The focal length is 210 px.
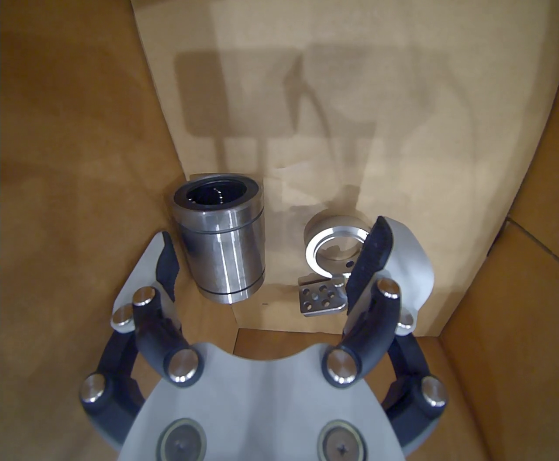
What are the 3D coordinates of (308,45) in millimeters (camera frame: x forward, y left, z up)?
(96, -18, 86)

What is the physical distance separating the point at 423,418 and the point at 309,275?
12.9 cm

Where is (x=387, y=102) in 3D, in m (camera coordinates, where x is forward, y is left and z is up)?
(0.105, -0.061, 0.063)

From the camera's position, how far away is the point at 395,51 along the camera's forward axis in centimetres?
9.2

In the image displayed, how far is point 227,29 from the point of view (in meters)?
0.097

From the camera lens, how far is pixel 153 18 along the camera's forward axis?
0.317ft

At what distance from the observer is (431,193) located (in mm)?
127

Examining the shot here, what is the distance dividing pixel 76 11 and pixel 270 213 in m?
0.134

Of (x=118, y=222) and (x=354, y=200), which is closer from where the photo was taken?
(x=118, y=222)

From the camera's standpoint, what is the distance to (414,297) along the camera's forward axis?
6.9 cm

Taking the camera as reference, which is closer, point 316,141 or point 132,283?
point 132,283

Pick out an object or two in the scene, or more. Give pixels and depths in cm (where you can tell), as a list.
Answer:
- steel cylinder [220,245]: 10.6 cm
- ring bracket [312,256]

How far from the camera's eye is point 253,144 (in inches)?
4.98

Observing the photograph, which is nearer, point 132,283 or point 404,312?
point 404,312

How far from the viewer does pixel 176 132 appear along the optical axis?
0.128m

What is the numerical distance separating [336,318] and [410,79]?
0.665 ft

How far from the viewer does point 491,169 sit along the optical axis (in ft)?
0.371

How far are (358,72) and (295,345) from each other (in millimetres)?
243
